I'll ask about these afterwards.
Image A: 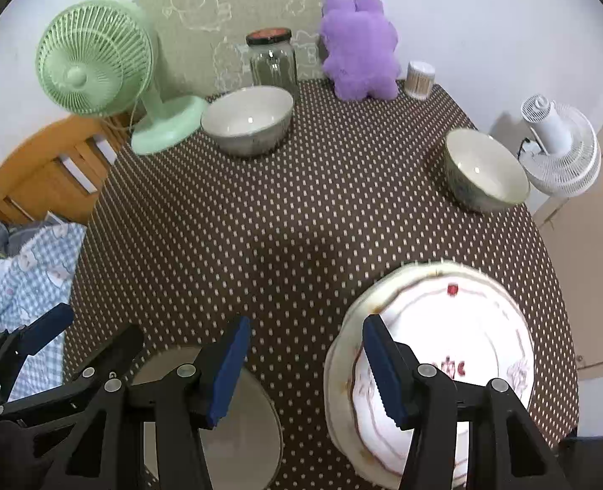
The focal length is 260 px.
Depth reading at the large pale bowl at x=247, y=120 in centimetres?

34.0 centimetres

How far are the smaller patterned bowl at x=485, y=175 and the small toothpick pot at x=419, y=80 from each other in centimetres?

23.4 centimetres

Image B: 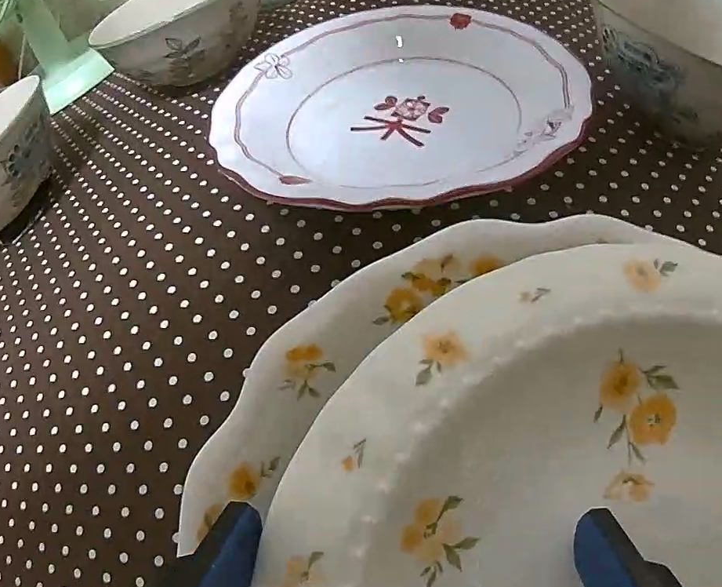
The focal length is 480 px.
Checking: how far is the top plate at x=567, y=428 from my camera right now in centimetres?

11.4 centimetres

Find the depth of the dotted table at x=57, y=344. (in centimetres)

20.0 centimetres

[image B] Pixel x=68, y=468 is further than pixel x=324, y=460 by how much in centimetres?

5.6 centimetres

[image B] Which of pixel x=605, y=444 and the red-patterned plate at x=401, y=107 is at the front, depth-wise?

Pixel x=605, y=444

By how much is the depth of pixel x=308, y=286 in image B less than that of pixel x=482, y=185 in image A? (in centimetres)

9.1 centimetres

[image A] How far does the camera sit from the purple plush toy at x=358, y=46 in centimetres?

32.3 centimetres

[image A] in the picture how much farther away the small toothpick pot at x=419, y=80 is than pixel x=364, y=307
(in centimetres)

17.5 centimetres

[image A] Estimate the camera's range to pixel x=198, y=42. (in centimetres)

35.4 centimetres

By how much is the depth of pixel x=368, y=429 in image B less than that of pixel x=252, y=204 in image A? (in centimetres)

19.7 centimetres

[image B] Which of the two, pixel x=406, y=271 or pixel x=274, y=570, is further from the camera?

Pixel x=406, y=271

